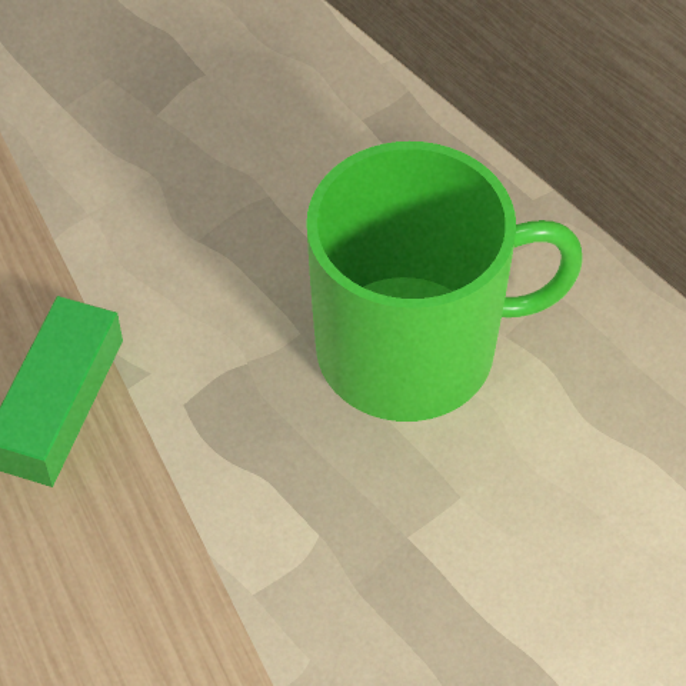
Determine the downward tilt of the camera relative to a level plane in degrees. 57
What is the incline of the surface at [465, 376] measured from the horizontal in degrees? 88
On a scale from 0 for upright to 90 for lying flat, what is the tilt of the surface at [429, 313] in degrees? 1
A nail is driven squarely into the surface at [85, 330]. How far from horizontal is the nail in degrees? 90
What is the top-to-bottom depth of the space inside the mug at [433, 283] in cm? 9.7
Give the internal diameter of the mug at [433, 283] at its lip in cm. 8.3
